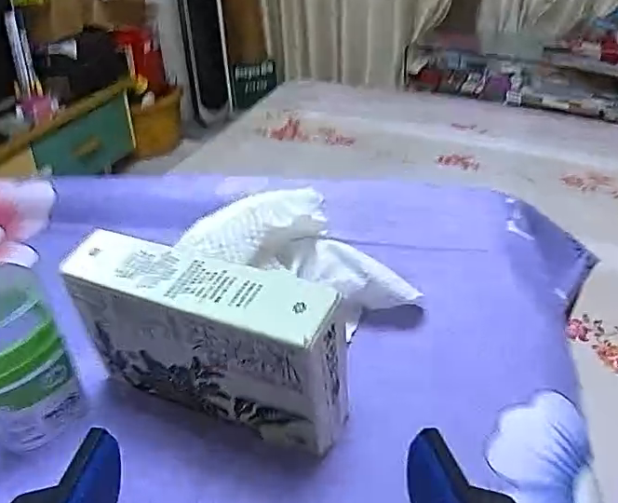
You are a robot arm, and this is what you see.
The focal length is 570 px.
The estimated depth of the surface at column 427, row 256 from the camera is 323 millimetres.
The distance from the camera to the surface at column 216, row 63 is 2386 millimetres.
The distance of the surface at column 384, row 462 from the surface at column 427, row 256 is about 135 millimetres.
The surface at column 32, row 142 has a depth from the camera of 1713 millimetres.
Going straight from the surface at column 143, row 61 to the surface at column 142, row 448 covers 2274 millimetres.
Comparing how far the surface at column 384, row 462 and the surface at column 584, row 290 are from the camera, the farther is the surface at column 584, row 290.
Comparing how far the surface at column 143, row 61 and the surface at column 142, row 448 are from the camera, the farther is the surface at column 143, row 61.
